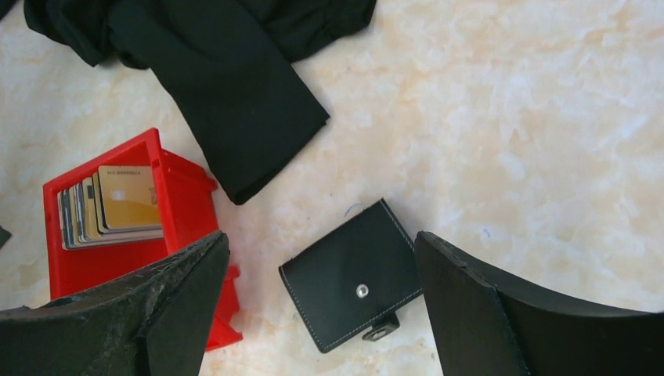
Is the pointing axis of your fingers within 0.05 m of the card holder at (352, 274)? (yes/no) No.
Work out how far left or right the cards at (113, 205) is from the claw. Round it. For the cards at (113, 205): 17 cm to the left.
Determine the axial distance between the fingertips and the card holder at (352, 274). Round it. 4 cm in the pointing direction.
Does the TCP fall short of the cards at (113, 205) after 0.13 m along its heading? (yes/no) No.
